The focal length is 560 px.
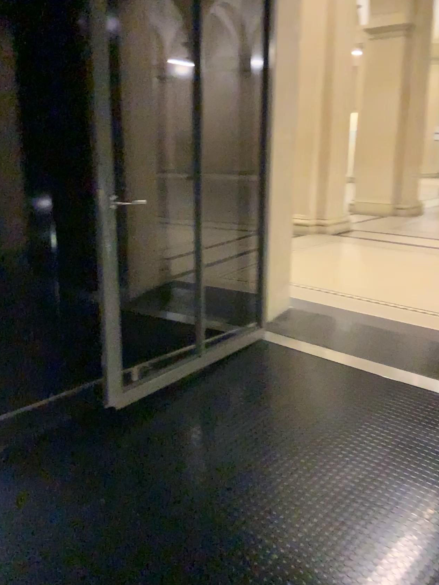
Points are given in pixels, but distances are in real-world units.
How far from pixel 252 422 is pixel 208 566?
3.07ft

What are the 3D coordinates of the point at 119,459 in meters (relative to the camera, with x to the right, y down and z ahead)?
(-0.45, 0.75, 2.52)

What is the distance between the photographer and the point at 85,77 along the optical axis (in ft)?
8.51

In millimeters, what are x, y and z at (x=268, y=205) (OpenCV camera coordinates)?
(358, -637, 4048)

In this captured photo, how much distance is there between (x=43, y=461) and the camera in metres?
2.51

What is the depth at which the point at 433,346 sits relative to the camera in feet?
11.8

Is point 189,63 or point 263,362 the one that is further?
point 263,362

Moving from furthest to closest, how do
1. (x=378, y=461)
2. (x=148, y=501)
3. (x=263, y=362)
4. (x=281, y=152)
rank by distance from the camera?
(x=281, y=152) > (x=263, y=362) > (x=378, y=461) > (x=148, y=501)

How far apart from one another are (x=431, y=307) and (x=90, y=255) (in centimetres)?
290

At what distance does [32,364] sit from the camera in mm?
2703

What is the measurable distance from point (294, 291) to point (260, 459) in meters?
2.56

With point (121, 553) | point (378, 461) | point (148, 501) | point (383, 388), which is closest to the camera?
point (121, 553)

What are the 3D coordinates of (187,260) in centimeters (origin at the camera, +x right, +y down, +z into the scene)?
(-18, -18, 317)

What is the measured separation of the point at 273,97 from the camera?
386 centimetres

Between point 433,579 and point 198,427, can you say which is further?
point 198,427

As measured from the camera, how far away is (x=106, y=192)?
274cm

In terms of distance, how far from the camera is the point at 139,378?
3.01 meters

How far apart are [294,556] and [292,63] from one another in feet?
10.5

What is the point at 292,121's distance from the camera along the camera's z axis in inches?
160

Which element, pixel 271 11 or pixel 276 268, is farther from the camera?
pixel 276 268

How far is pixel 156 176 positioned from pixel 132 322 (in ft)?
2.71

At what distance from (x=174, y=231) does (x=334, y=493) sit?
1.60 m

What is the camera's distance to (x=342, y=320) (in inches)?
164
